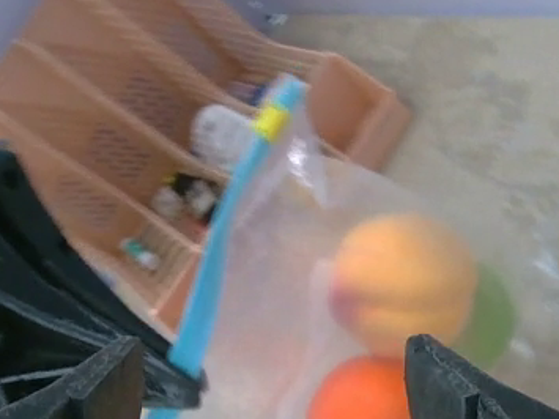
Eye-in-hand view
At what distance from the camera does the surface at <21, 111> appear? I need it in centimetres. roughly 73.0 cm
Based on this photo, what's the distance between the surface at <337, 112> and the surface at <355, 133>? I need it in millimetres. roughly 32 mm
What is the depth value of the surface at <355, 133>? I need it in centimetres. roughly 67.5 cm
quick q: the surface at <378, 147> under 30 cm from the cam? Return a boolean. false
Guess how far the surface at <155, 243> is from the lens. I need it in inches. roughly 32.7 in
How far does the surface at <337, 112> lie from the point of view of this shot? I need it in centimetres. roughly 66.0 cm
